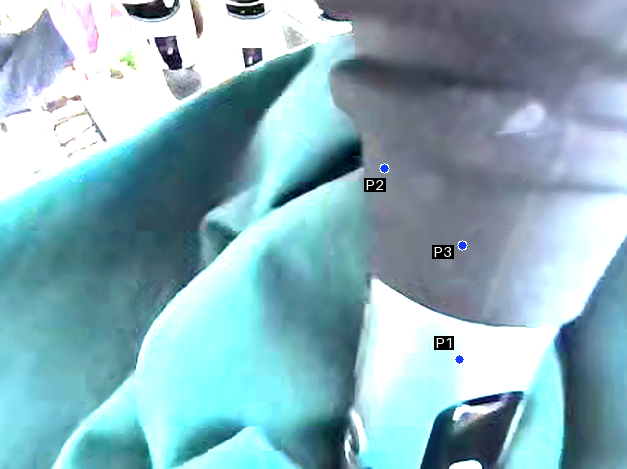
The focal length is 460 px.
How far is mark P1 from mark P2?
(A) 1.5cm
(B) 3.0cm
(B) 3.0cm
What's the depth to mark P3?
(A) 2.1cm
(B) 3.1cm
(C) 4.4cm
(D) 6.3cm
(D) 6.3cm
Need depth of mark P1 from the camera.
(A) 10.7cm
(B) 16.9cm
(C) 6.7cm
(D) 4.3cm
(C) 6.7cm
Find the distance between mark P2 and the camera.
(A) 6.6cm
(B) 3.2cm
(A) 6.6cm
